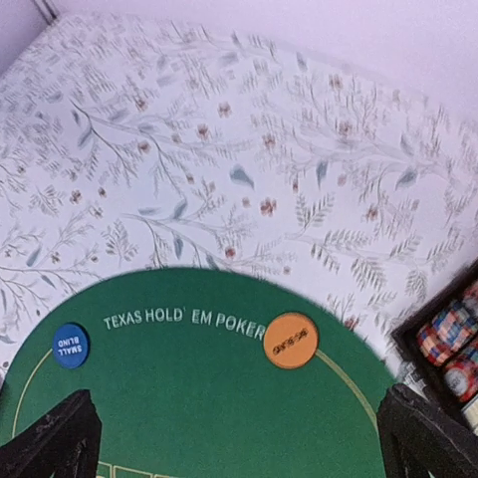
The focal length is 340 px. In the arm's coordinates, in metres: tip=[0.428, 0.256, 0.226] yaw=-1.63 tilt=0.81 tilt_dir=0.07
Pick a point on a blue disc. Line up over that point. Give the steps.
Blue disc: at (70, 346)
Spot straight below the gripper: (270, 376)
Gap right in the picture ~ -0.209 m
Gap up in the picture ~ 0.025 m
Picture right, in the arm's axes = (cos(yaw), sin(yaw)) = (cos(-1.63), sin(-1.63)) = (-0.059, -0.998)
Picture up, in the arm's axes = (-sin(yaw), cos(yaw)) = (0.998, -0.059)
Move = gap right * picture right + gap up * picture up = -0.209 * (-0.059, -0.998) + 0.025 * (0.998, -0.059) = (0.037, 0.207) m
Goal = tip + move = (0.428, 0.256) + (0.037, 0.207) = (0.465, 0.463) m
Length of the move = sqrt(0.037**2 + 0.207**2) = 0.210 m
Lined up to begin with (within 0.02 m)? 0.210 >= 0.02, so no
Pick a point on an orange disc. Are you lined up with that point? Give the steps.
Orange disc: at (291, 338)
Spot straight below the gripper: (270, 376)
Gap right in the picture ~ 0.020 m
Gap up in the picture ~ 0.035 m
Picture right, in the arm's axes = (cos(yaw), sin(yaw)) = (cos(-1.63), sin(-1.63)) = (-0.059, -0.998)
Picture up, in the arm's axes = (-sin(yaw), cos(yaw)) = (0.998, -0.059)
Move = gap right * picture right + gap up * picture up = 0.020 * (-0.059, -0.998) + 0.035 * (0.998, -0.059) = (0.034, -0.022) m
Goal = tip + move = (0.428, 0.256) + (0.034, -0.022) = (0.462, 0.234) m
Length of the move = sqrt(0.034**2 + (-0.022)**2) = 0.040 m
Lined up (within 0.02 m)? 0.040 >= 0.02, so no
